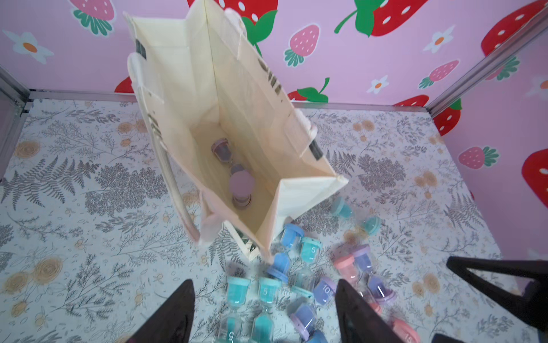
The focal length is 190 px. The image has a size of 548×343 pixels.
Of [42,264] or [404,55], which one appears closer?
[42,264]

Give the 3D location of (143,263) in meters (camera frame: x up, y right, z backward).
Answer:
(-0.145, -0.224, -0.347)

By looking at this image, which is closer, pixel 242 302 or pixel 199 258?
pixel 242 302

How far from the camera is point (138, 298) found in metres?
0.327

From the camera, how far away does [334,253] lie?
0.412 m

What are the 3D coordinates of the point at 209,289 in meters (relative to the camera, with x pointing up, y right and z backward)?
(-0.191, -0.105, -0.350)

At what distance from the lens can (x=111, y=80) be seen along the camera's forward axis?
451 mm

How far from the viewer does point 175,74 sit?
0.272 metres

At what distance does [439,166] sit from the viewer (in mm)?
550

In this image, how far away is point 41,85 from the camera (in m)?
0.440

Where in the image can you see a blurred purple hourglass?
(234, 171)

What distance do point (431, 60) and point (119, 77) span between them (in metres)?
0.782

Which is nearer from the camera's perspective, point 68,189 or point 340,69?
point 68,189

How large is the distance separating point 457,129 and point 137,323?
0.944m

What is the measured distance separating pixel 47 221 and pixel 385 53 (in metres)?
0.791

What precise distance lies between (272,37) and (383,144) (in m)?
0.398

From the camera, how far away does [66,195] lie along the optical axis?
36.8cm

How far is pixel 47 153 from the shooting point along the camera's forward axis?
391 mm
